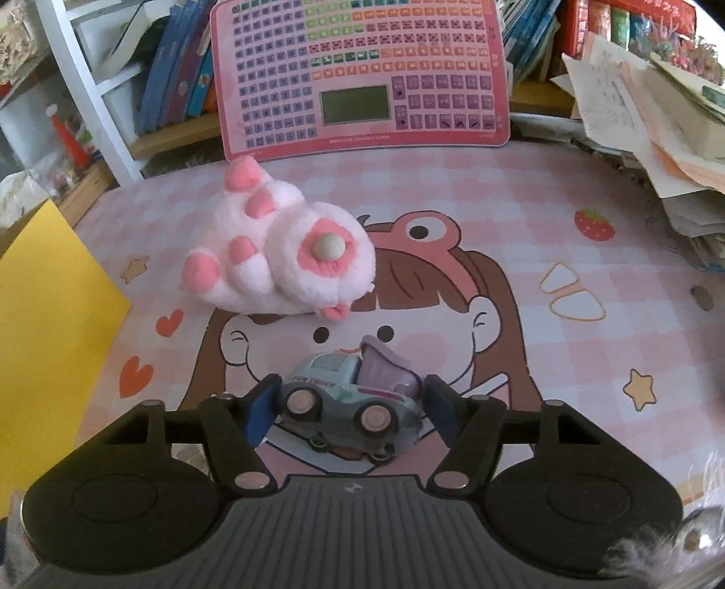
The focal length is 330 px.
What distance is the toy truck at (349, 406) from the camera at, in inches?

4.4 in

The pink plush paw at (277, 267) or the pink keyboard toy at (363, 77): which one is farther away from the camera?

the pink keyboard toy

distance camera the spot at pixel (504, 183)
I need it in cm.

26.1 cm

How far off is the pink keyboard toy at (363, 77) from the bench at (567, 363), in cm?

31.1 cm

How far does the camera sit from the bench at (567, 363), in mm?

157 mm

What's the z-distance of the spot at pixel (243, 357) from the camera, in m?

0.196 m

